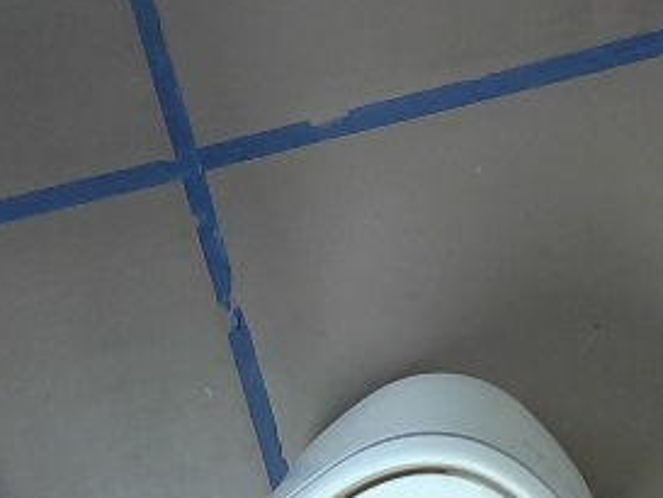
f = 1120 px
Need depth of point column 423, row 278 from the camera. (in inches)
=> Its depth is about 18.8 inches.
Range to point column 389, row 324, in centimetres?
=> 48.4 centimetres, roughly.
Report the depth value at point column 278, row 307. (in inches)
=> 19.3 inches or so.
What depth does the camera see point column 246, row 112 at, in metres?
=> About 0.479 metres.
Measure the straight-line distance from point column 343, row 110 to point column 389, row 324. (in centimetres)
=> Roughly 9.2 centimetres in a straight line.
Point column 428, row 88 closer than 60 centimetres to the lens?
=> yep
